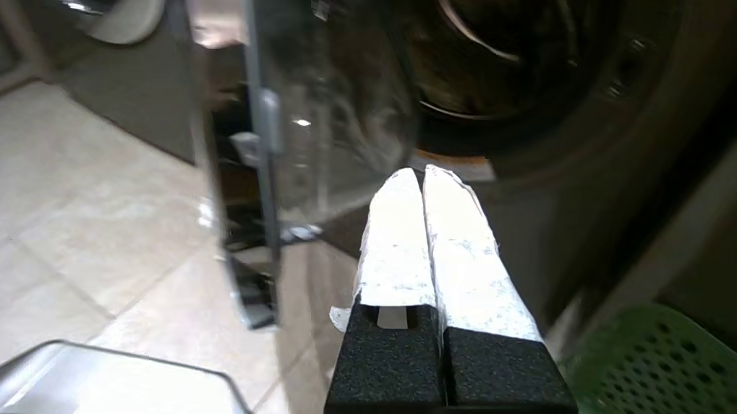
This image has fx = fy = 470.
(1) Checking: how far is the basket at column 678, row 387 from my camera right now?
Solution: Around 65.0cm.
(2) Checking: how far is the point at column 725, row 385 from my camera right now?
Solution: Somewhere near 59.5cm.
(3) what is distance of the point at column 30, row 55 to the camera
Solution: Depth: 128.8cm.
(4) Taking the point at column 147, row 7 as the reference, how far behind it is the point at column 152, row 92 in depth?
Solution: My estimate is 19.4cm.
